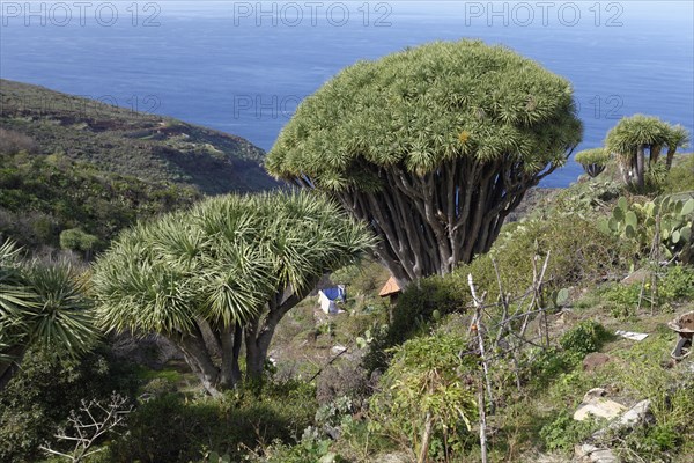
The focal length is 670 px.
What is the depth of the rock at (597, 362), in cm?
596.5
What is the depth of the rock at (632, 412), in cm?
469.1
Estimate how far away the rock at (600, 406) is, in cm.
500.4
